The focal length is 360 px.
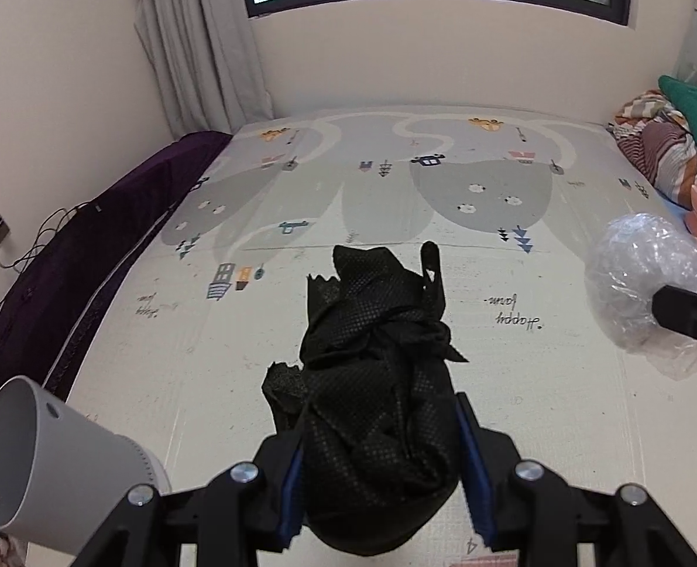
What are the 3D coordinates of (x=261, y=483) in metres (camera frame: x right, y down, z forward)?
(-0.021, 0.044, 0.070)

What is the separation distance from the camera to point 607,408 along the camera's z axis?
43.7 cm

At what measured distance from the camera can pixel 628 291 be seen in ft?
0.38

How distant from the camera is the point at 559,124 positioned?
1100 mm

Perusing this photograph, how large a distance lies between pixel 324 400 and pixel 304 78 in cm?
152.0

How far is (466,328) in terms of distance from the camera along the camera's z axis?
58.4 cm

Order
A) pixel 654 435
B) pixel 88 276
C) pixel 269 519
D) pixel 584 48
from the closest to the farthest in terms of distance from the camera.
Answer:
pixel 269 519
pixel 654 435
pixel 88 276
pixel 584 48

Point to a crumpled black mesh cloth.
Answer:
(380, 380)

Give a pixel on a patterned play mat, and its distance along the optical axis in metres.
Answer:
(385, 198), 0.863 metres

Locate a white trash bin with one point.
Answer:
[40, 462]

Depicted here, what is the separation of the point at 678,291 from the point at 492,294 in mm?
546

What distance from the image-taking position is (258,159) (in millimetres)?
1159

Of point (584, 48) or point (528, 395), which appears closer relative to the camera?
point (528, 395)

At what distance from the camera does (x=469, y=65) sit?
113.5 centimetres

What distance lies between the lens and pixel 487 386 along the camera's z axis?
512 millimetres

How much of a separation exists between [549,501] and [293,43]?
155.9 centimetres

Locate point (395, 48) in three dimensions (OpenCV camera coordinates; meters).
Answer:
(0.153, -0.908, 1.157)

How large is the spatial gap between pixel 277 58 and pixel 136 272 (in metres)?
1.01

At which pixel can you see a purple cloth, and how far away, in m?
[93, 263], 0.811 m

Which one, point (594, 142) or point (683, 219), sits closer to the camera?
point (683, 219)

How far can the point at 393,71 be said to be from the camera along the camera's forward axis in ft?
4.03
